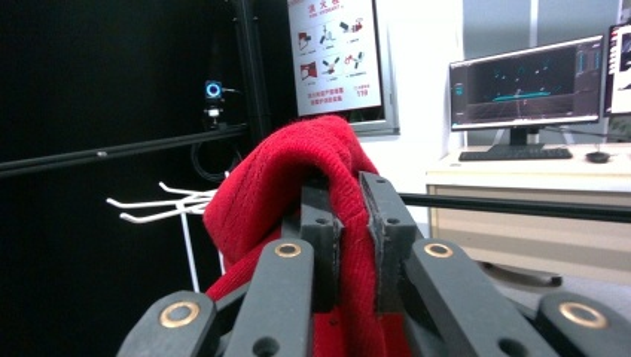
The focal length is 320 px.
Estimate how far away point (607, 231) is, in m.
1.113
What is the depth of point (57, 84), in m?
1.070
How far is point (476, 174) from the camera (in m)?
1.297
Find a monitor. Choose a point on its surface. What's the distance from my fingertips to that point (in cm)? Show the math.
Where the fingertips would meet: at (340, 197), depth ≈ 11.2 cm
Monitor: at (523, 91), depth ≈ 150.8 cm
Ahead = object depth − fingertip depth = 150.8 − 11.2 = 139.6 cm
Right of the fingertips ≈ 96.8 cm
Down from the fingertips ≈ -41.4 cm
Total distance = √(ahead² + right² + down²) = √(139.6² + 96.8² + (-41.4)²) = 174.8 cm
